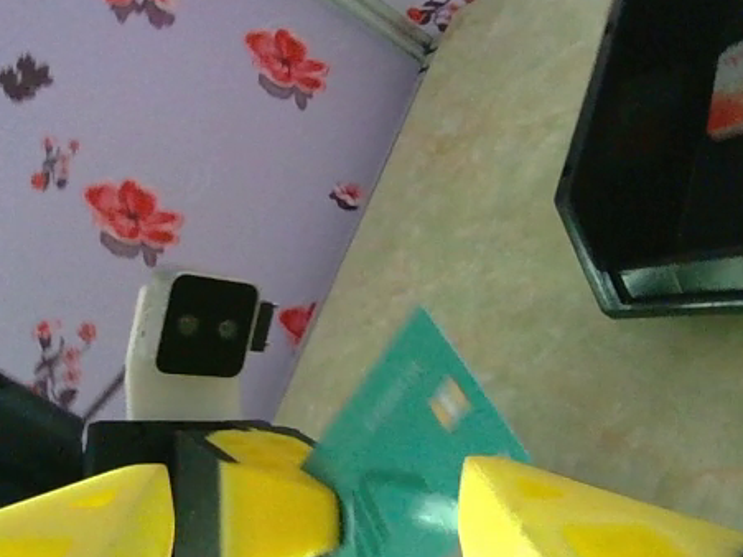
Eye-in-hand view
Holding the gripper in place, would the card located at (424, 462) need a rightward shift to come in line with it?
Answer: nope
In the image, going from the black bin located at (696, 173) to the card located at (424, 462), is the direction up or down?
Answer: down
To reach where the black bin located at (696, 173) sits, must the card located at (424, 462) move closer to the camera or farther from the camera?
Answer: farther
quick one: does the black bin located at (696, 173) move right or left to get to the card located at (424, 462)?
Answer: left
